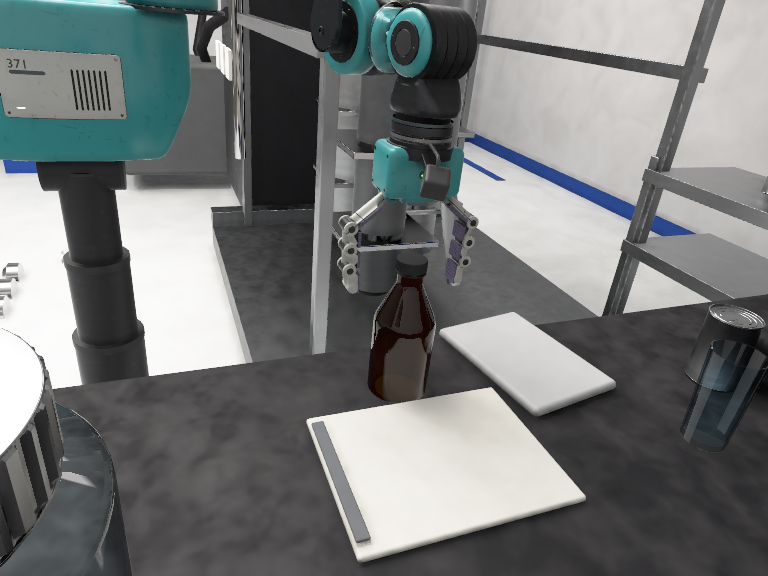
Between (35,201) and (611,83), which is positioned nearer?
(35,201)

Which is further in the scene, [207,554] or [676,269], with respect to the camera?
[676,269]

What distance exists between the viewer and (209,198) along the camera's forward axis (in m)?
4.069

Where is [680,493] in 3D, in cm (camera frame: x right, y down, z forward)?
(33.2, 23.0, 62.2)

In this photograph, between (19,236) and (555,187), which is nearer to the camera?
(19,236)

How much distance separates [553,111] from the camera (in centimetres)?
531.8

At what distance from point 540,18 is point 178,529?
5.879 metres

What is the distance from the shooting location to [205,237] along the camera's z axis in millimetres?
3424

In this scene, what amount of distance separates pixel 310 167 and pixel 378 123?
1.473 m

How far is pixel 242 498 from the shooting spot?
1.838 ft

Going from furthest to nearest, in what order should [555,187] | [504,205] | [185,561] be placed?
[555,187]
[504,205]
[185,561]

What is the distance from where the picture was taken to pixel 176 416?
0.658 metres

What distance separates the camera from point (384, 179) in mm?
556

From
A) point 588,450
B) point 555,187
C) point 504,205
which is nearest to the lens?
point 588,450

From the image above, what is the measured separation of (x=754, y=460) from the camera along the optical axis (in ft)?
2.241

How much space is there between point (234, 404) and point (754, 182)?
2212 millimetres

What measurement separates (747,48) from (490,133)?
3.021m

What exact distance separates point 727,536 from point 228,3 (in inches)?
139.76

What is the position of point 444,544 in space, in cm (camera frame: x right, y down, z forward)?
(5.8, 24.7, 53.4)

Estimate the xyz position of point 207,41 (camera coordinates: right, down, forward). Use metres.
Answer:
(-1.180, -1.648, 3.709)

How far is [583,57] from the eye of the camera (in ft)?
8.198

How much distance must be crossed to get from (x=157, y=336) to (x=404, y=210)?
3.956ft

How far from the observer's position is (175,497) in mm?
554
